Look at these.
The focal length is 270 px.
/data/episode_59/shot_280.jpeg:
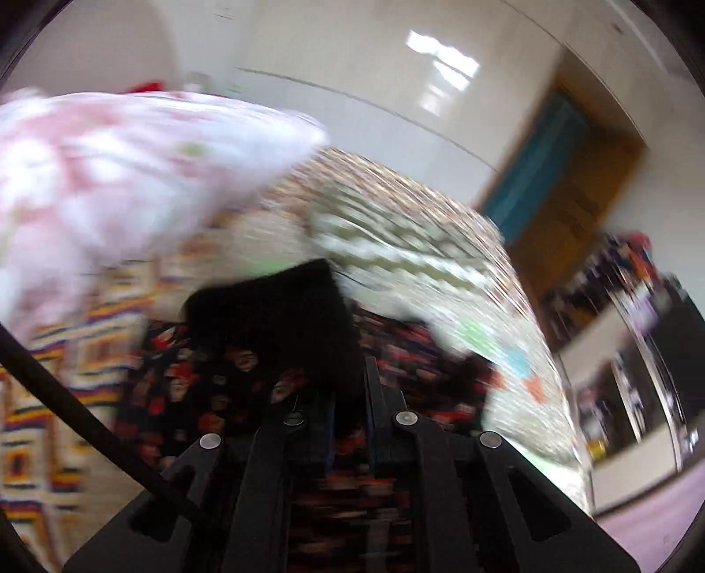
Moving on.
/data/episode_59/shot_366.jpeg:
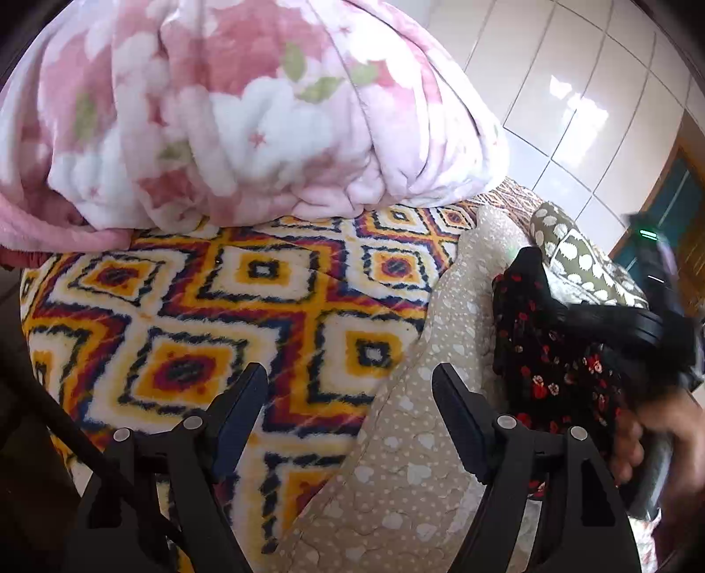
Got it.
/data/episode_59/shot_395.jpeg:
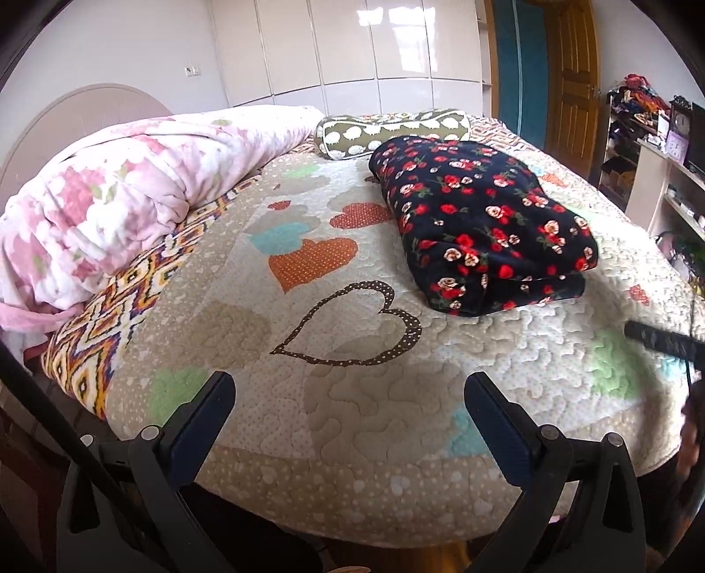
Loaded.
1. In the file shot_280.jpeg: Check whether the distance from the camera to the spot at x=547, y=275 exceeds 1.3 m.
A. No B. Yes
B
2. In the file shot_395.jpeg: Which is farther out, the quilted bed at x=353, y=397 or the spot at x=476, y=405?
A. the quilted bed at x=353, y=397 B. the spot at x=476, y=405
A
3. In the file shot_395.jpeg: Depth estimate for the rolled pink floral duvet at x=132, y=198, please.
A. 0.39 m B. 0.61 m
A
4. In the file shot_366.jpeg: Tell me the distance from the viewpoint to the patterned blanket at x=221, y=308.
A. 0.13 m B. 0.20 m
B
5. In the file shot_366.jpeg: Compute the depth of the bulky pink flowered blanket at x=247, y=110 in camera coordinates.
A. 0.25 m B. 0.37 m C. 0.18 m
C
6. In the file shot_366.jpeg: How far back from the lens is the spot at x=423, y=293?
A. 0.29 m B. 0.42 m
A
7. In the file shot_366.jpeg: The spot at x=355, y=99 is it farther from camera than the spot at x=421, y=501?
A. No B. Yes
B
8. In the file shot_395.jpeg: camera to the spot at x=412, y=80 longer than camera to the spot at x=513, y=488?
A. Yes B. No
A
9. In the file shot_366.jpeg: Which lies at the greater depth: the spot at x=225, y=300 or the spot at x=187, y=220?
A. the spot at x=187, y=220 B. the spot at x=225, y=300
A
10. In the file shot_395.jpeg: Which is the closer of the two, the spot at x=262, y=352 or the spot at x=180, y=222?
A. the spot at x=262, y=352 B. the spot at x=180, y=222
A
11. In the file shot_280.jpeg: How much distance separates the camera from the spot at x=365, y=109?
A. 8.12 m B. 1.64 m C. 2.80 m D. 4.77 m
B
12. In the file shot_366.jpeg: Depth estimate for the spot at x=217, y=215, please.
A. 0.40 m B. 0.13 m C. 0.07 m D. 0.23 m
D
